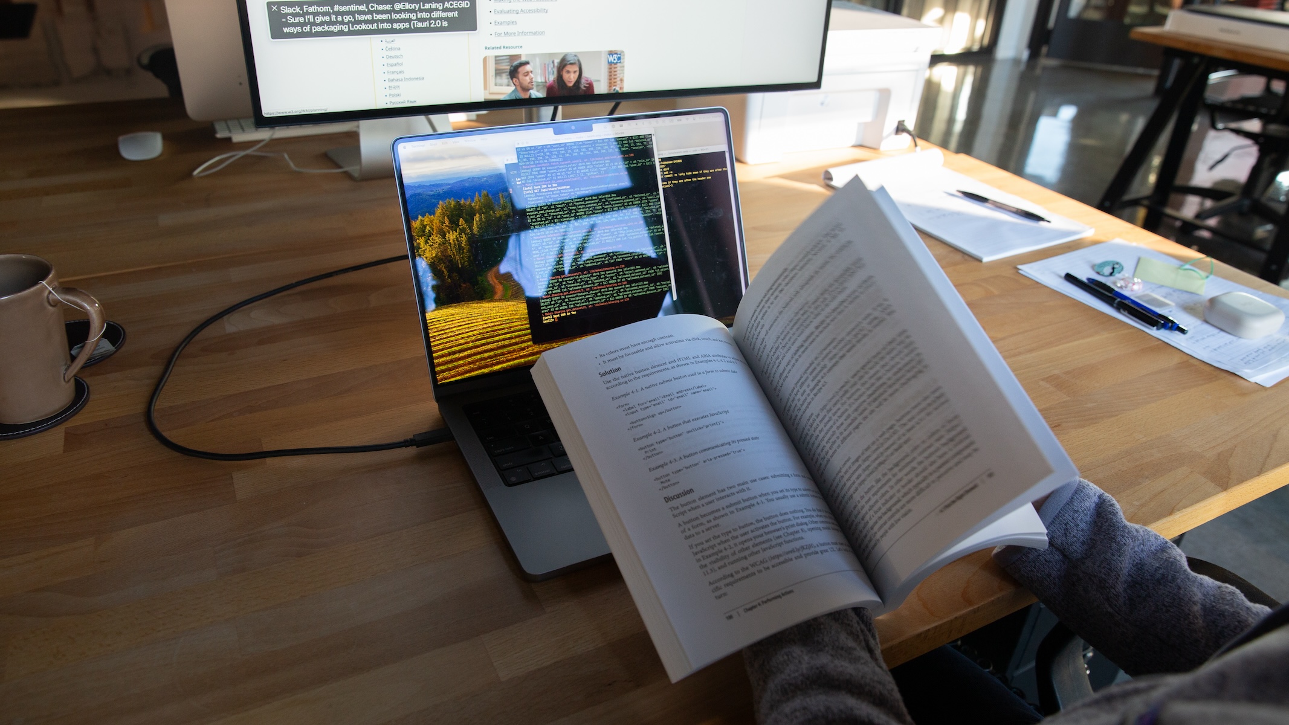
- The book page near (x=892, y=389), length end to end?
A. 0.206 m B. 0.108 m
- A
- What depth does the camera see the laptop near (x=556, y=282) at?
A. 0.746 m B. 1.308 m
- A
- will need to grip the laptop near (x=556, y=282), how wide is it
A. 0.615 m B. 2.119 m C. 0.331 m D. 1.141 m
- C
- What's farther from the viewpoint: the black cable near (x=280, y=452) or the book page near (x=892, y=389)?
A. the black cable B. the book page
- A
